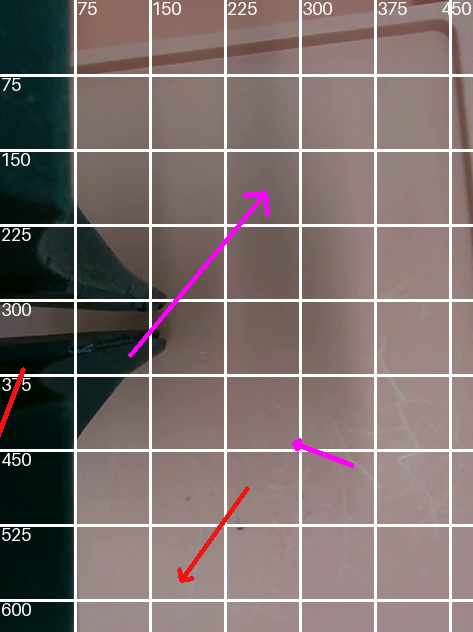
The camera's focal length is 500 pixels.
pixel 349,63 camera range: 14.5 centimetres
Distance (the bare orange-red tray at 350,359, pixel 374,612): 6.8 centimetres
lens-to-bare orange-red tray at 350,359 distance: 13.8 centimetres
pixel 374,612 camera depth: 13.1 centimetres
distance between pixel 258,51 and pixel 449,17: 5.4 centimetres
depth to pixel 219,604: 13.7 centimetres
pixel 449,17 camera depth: 14.1 centimetres
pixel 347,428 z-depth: 13.7 centimetres
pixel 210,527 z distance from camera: 13.9 centimetres
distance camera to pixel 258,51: 15.0 centimetres
